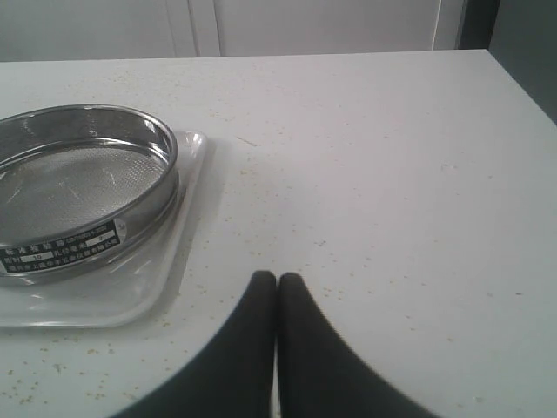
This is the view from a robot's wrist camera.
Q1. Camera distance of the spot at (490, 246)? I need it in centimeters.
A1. 35.3 centimeters or so.

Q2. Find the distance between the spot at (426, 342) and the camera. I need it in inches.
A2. Approximately 11.4 inches.

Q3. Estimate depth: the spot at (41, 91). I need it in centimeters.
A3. Somewhere near 63.6 centimeters.

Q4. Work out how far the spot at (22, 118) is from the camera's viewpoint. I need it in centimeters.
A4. The spot at (22, 118) sits about 45.1 centimeters away.

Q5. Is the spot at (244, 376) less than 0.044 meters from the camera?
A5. no

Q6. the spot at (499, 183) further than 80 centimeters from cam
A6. no

